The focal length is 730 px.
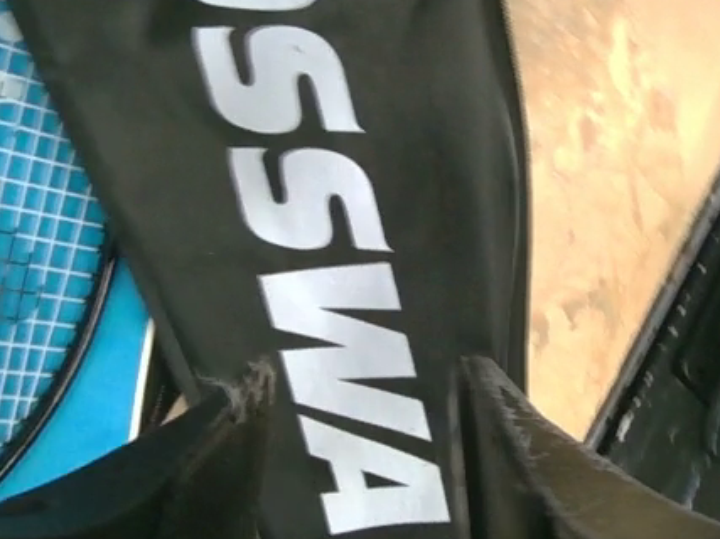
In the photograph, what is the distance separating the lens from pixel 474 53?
230 millimetres

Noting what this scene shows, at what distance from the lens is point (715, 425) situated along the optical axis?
1.376 ft

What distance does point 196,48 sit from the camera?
251mm

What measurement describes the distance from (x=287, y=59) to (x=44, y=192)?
0.104 meters

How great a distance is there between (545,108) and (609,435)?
0.611ft

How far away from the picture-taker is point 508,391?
12.1cm

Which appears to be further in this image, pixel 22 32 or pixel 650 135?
pixel 650 135

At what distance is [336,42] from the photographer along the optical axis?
239 mm

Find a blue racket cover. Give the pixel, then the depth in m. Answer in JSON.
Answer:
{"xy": [112, 362], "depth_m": 0.277}

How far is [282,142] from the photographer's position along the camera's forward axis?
252 mm

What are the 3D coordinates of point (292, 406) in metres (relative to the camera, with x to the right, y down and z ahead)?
(-0.025, 0.051, 0.276)

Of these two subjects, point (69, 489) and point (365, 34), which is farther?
point (365, 34)

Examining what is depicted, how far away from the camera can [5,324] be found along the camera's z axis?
0.861 feet

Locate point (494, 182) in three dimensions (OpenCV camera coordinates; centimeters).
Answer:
(4.6, -2.9, 24.1)

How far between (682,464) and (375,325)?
25.4cm

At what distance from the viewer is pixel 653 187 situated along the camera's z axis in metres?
0.430

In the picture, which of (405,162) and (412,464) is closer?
(405,162)
